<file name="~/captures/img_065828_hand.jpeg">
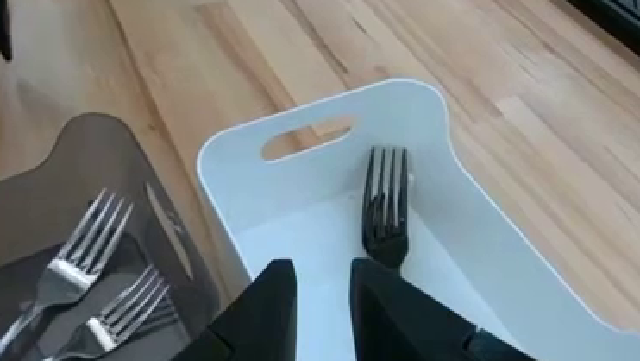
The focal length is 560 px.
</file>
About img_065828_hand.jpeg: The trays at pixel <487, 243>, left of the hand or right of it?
Right.
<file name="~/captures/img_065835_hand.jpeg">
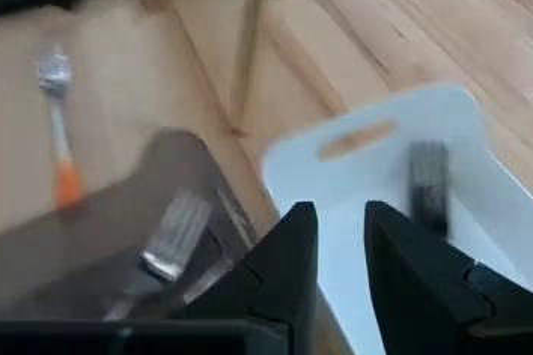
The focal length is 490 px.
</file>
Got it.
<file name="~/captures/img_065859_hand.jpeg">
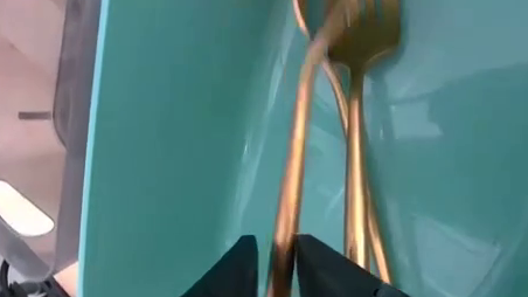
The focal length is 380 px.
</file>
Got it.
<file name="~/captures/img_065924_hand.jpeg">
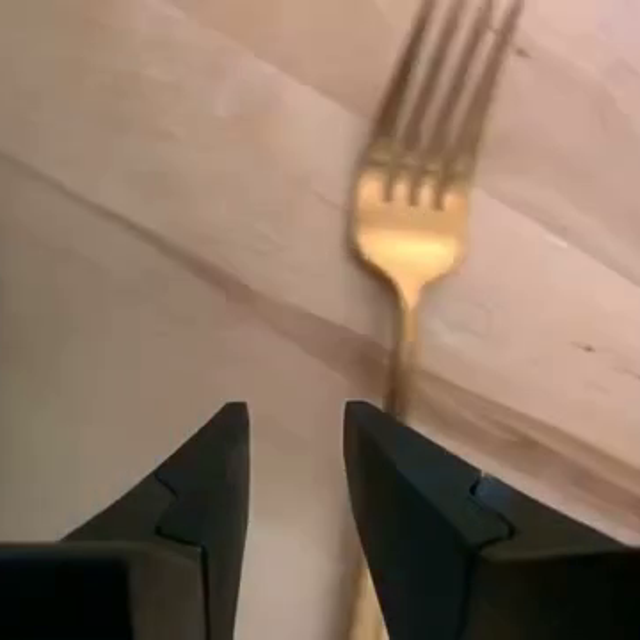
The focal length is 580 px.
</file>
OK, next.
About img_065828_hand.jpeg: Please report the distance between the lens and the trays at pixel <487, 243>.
Approximately 29 centimeters.
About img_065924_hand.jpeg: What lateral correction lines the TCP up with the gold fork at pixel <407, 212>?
3 centimeters to the right.
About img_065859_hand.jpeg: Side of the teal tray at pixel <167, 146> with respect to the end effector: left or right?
Left.
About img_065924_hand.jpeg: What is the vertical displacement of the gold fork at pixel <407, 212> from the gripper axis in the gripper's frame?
3 centimeters up.
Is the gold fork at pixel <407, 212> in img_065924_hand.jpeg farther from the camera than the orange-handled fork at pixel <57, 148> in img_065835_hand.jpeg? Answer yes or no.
No.
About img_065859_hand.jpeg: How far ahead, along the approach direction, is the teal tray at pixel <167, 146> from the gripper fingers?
Approximately 5 centimeters.
